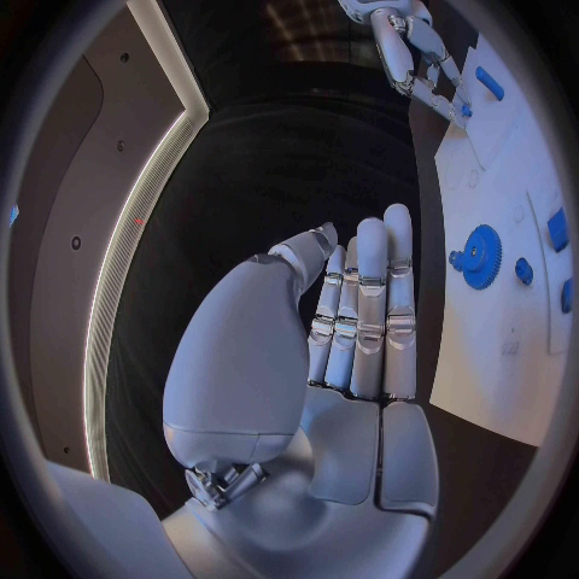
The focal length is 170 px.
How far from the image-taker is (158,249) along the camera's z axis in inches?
31.48

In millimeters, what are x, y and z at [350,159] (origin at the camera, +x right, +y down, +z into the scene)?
(281, -491, 646)

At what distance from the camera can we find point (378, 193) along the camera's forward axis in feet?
1.936

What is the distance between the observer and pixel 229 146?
85.5 cm

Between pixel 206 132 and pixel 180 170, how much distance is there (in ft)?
1.156

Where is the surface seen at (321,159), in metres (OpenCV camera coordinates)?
(0.146, -0.498, 0.677)

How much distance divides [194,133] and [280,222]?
4.013ft

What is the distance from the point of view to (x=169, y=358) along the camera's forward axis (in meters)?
0.636

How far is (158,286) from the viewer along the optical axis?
2.414 ft

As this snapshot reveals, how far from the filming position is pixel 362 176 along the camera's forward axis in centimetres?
61.8

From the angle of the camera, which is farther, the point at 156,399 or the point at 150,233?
the point at 150,233

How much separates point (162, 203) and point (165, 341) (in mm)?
823

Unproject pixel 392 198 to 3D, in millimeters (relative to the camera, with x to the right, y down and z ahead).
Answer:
(435, -312, 573)

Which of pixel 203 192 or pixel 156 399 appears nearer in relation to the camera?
pixel 156 399

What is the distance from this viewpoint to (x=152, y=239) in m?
0.839

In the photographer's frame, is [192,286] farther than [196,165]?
No

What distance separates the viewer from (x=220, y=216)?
73.3cm

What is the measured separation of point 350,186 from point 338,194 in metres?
0.068

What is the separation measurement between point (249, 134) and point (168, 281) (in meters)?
0.863

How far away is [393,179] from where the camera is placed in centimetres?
58.6

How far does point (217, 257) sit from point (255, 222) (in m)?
0.211
